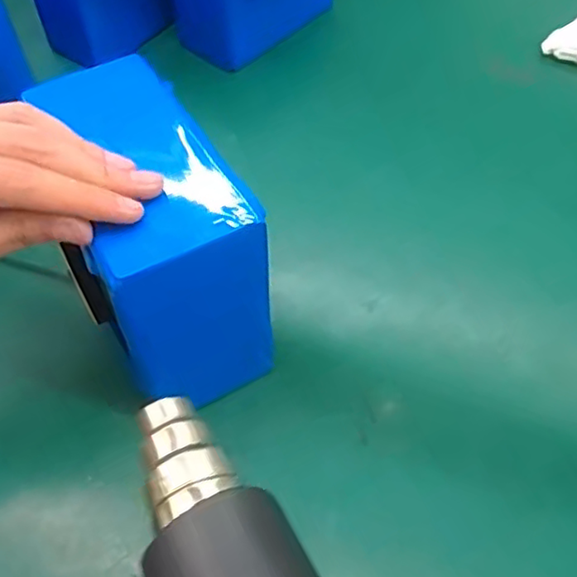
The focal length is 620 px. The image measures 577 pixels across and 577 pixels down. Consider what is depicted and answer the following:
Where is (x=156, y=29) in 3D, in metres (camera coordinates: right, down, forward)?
(-0.125, -0.243, 0.585)

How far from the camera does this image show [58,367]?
380 mm

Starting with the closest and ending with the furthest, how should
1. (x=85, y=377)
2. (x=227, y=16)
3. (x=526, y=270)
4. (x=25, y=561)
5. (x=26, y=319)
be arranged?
1. (x=25, y=561)
2. (x=85, y=377)
3. (x=26, y=319)
4. (x=227, y=16)
5. (x=526, y=270)

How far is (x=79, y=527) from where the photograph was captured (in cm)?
33.7

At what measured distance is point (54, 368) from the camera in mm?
381

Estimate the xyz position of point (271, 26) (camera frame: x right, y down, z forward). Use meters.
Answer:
(-0.015, -0.227, 0.546)

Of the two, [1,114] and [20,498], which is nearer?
[1,114]

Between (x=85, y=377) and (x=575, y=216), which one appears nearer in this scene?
(x=85, y=377)

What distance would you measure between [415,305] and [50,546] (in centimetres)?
42.0

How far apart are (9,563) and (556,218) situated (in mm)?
527

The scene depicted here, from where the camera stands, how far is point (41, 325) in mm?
404

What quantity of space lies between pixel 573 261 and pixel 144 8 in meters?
0.45

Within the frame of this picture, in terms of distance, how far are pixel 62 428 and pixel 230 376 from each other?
0.10m

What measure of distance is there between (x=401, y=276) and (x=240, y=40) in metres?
0.28

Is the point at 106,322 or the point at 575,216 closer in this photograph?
the point at 106,322

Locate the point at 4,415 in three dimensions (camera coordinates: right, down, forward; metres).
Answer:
(-0.172, 0.077, 0.369)

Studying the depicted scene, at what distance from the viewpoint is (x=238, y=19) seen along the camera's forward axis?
0.53 m

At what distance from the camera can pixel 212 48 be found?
1.820 feet

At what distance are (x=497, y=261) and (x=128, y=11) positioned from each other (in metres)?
0.41

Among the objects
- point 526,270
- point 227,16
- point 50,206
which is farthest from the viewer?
point 526,270

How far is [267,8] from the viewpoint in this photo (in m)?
0.53

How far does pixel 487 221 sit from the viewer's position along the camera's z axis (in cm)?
62.6

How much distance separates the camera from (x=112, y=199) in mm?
255
